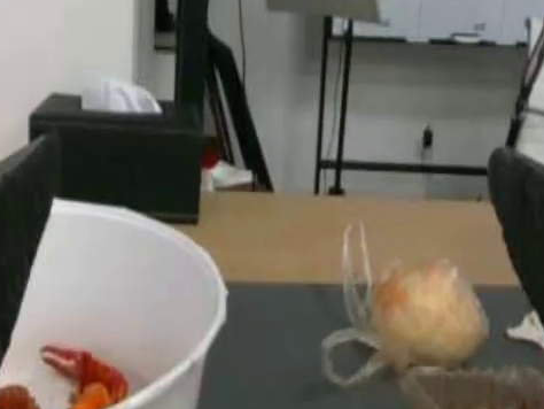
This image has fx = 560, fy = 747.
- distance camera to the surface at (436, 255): 66 cm.
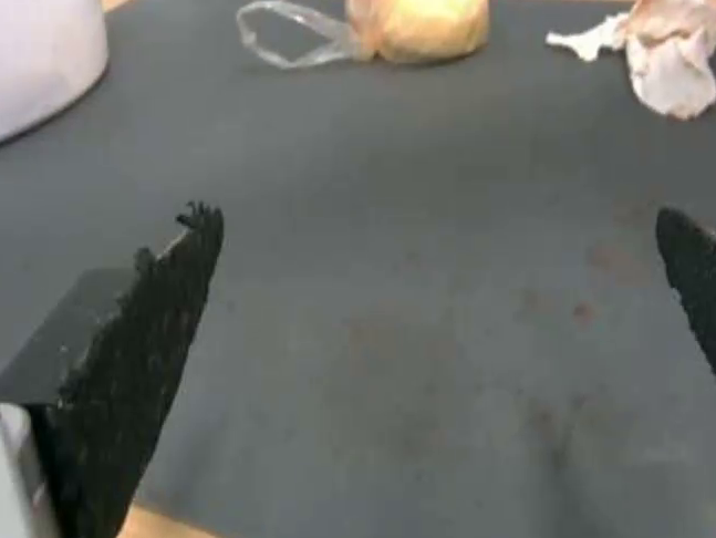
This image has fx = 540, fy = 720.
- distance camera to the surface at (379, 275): 23 cm.
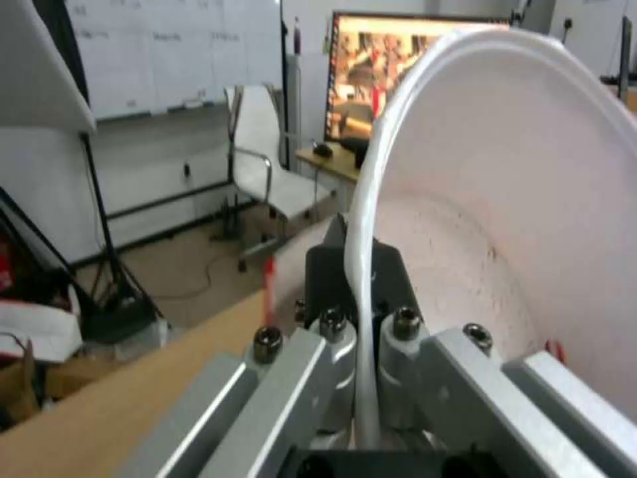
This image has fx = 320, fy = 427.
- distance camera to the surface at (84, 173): 232 cm.
